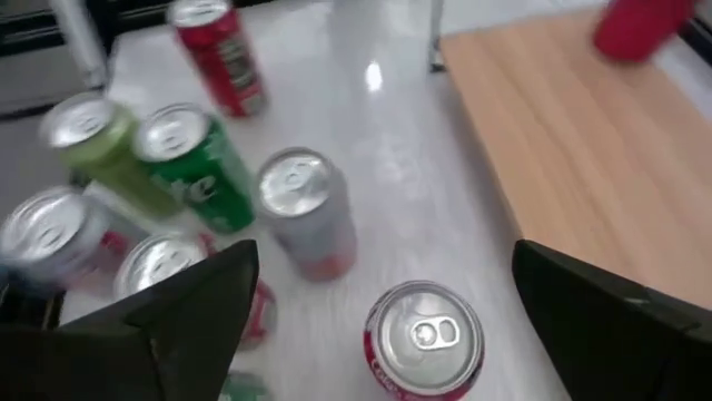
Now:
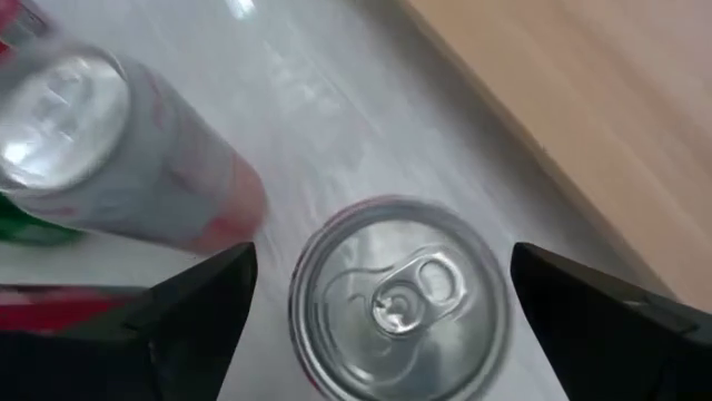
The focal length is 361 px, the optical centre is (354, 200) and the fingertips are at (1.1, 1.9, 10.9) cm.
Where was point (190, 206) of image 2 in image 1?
[323, 244]
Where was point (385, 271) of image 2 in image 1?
[424, 316]
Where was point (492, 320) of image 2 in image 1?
[468, 358]
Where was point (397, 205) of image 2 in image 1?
[442, 288]
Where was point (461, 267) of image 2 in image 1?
[460, 329]
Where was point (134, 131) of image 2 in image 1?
[329, 202]
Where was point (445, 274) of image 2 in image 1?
[452, 329]
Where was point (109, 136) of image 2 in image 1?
[319, 199]
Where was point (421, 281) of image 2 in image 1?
[439, 328]
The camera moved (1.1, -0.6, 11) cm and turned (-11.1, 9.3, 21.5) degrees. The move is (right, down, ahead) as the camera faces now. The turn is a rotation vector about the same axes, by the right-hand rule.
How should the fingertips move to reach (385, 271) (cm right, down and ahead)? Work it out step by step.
Same point in image 1: (424, 316)
Lens distortion: small
Without the rotation = (424, 316) rotated by (11.1, -9.3, -21.5) degrees = (387, 221)
Disparity in y = 221 - 271 = -50 px
Pixels from centre = 221 - 200 = 21 px
Depth = (focal length × move down - pixels from centre × move ahead) / disparity = (361 × (-0.6) - 21 × 11) / (-50) = (-216.6 - 231) / (-50) = -447.6 / (-50) = 9.0 cm
Right of the camera = (x - centre x) × depth / focal length = (385 - 354) × 9.0 / 361 = 0.8 cm
Down from the camera = (y - centre y) × depth / focal length = (271 - 200) × 9.0 / 361 = 1.8 cm
Offset = (right, down, depth) - fingertips = (0.8, 1.8, 9.0) - (1.1, 1.9, 10.9) = (-0.3, -0.1, -1.9) cm
Is that point where the fingertips would close? yes
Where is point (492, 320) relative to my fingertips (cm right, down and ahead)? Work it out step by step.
Same point in image 1: (468, 358)
Lens distortion: small
Without the rotation = (468, 358) rotated by (11.1, -9.3, -21.5) degrees = (436, 240)
Disparity in y = 240 - 320 = -80 px
Pixels from centre = 240 - 200 = 40 px
Depth = (focal length × move down - pixels from centre × move ahead) / disparity = (361 × (-0.6) - 40 × 11) / (-80) = (-216.6 - 440) / (-80) = -656.6 / (-80) = 8.2 cm
Right of the camera = (x - centre x) × depth / focal length = (492 - 354) × 8.2 / 361 = 3.1 cm
Down from the camera = (y - centre y) × depth / focal length = (320 - 200) × 8.2 / 361 = 2.7 cm
Offset = (right, down, depth) - fingertips = (3.1, 2.7, 8.2) - (1.1, 1.9, 10.9) = (2.0, 0.8, -2.7) cm
Is that point where the fingertips would close? maybe
